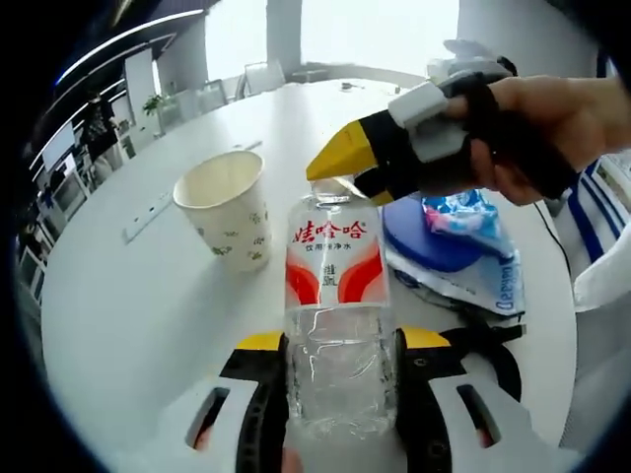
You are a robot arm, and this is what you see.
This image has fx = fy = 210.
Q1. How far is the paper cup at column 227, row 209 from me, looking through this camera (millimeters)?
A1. 104 mm

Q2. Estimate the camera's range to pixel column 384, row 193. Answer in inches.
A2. 6.1 in

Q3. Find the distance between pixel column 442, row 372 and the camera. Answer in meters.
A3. 0.062 m

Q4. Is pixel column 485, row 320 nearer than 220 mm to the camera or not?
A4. yes

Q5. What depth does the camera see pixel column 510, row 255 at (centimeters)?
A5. 15.4 cm

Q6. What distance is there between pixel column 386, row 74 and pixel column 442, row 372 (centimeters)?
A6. 237.1 cm

